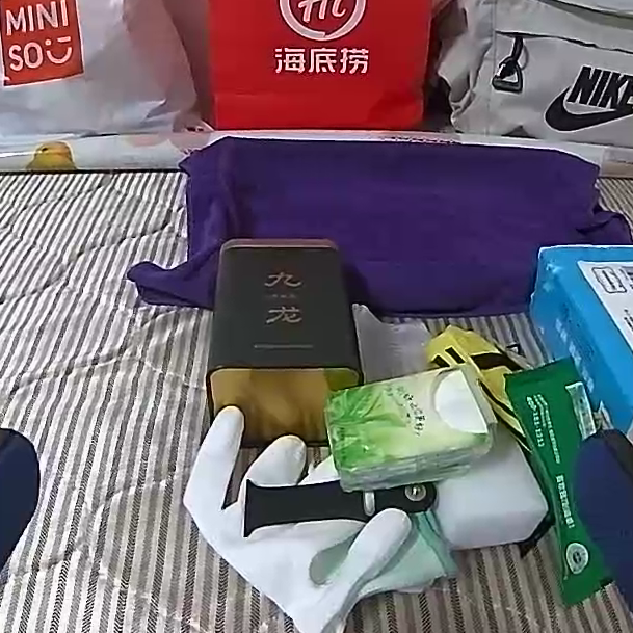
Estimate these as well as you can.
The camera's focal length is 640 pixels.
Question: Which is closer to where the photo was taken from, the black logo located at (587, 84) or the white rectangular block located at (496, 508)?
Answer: Closer: the white rectangular block

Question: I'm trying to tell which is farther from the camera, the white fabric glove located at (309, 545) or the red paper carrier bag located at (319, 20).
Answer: The red paper carrier bag, I'd say.

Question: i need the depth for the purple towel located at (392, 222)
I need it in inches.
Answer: Around 21.3 inches.

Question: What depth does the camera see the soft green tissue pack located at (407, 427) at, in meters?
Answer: 0.288 meters or so.

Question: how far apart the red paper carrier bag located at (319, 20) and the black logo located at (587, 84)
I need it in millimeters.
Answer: roughly 292 millimeters

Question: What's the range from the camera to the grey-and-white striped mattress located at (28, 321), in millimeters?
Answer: That's 429 millimeters.

